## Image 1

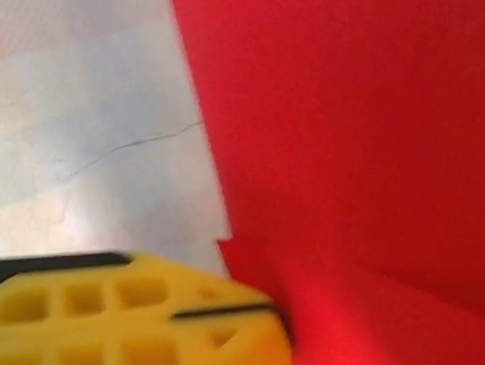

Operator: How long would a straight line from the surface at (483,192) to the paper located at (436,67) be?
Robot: Somewhere around 17 mm.
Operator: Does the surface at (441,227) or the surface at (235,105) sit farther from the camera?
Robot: I think the surface at (235,105).
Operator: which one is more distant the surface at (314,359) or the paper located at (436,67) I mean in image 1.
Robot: The surface at (314,359), by depth.
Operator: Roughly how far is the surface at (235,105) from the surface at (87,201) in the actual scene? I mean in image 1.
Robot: It comes to 101 mm.
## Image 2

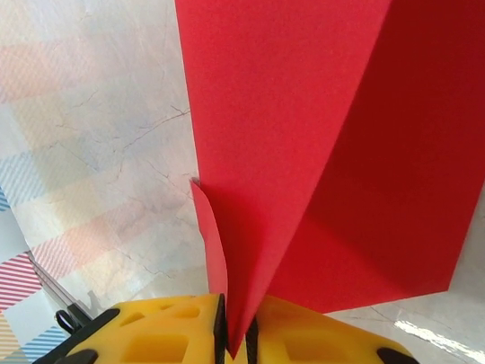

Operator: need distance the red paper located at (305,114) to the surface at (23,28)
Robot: My estimate is 216 mm.
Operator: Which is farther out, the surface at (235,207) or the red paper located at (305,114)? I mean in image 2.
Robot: Looks like the surface at (235,207).
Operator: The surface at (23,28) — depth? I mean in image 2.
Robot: Somewhere near 219 mm.
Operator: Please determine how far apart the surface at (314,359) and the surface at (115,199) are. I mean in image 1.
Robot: About 82 mm.
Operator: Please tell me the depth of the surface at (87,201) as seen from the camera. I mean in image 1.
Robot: It's 191 mm away.
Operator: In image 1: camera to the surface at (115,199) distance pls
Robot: It's about 171 mm away.
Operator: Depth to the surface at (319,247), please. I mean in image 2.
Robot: Close to 106 mm.
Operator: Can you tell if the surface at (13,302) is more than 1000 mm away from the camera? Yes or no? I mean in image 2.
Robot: no
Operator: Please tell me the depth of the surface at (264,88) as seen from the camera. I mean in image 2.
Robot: Maybe 102 mm.
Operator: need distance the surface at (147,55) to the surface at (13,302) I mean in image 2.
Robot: Roughly 685 mm in a straight line.
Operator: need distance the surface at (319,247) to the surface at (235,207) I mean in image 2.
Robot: Best guess: 36 mm.
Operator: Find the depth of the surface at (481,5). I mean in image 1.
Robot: The depth is 64 mm.
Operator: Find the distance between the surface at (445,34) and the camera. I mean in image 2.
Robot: Looks like 68 mm.
